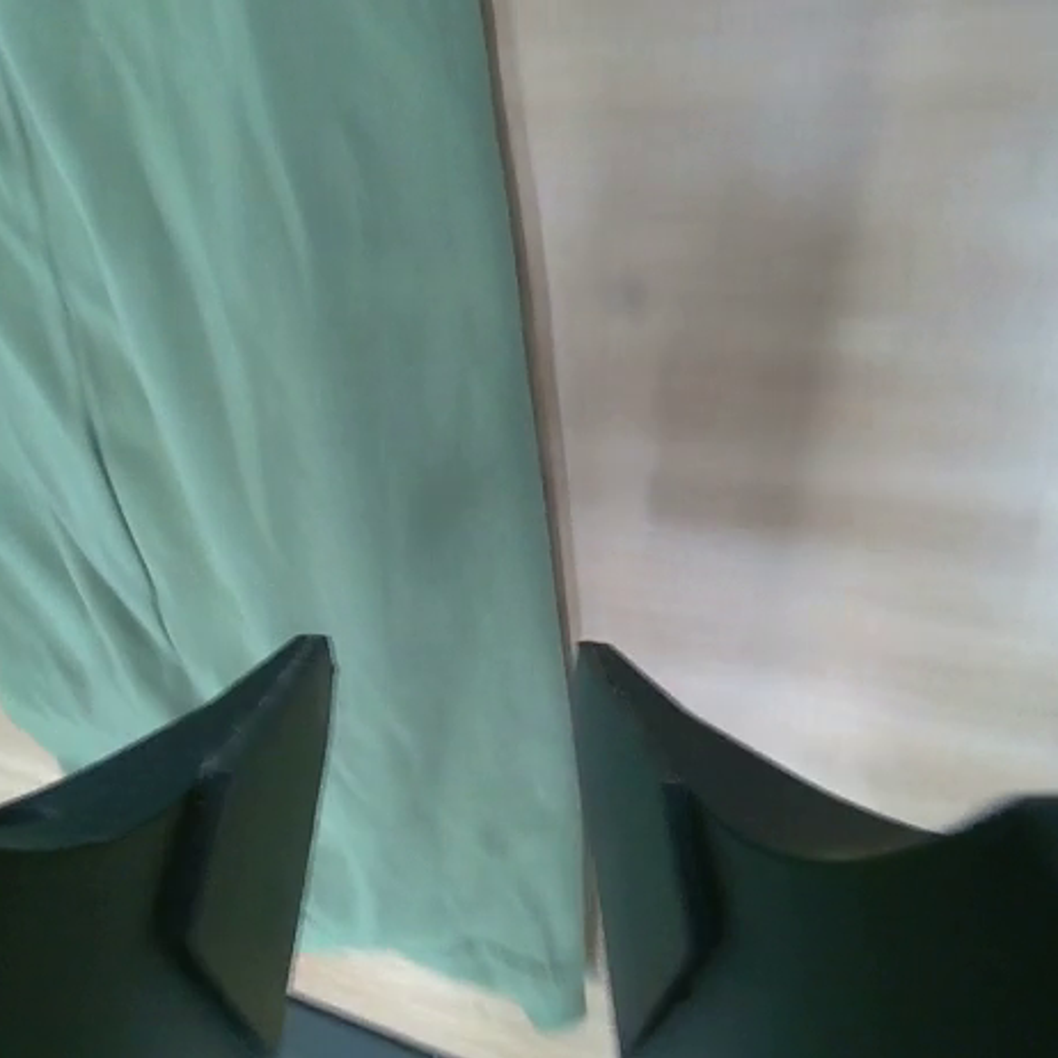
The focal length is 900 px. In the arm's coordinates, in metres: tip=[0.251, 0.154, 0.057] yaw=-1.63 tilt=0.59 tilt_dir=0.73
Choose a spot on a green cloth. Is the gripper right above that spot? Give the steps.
Green cloth: pixel (168, 262)
Where the gripper would land: (542, 548)
Gap right in the picture ~ -0.085 m
Gap up in the picture ~ 0.052 m
Picture right, in the arm's axes = (cos(yaw), sin(yaw)) = (cos(-1.63), sin(-1.63)) = (-0.059, -0.998)
Picture up, in the arm's axes = (-sin(yaw), cos(yaw)) = (0.998, -0.059)
Move = gap right * picture right + gap up * picture up = -0.085 * (-0.059, -0.998) + 0.052 * (0.998, -0.059) = (0.057, 0.082) m
New position = tip + move = (0.251, 0.154) + (0.057, 0.082) = (0.308, 0.236) m
Distance to move = sqrt(0.057**2 + 0.082**2) = 0.100 m
Lined up (within 0.02 m)? 0.100 >= 0.02, so no
